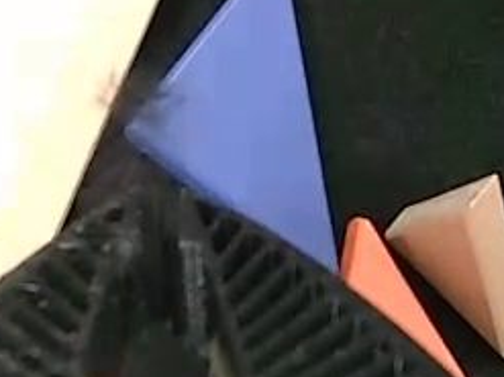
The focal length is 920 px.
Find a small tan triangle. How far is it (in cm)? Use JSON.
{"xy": [454, 233], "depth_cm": 15.2}
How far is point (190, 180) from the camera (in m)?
0.163
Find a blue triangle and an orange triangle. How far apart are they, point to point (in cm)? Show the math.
Blue triangle: at (227, 125), depth ≈ 16.6 cm
Orange triangle: at (372, 274), depth ≈ 16.4 cm
Offset in the image plane ≈ 3.7 cm
Depth offset = 16.6 - 16.4 = 0.2 cm
Distance = √(offset in the image plane² + depth offset²) = √(3.7² + 0.2²) = 3.7 cm
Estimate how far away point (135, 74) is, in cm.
17.5
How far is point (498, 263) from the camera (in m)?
0.158
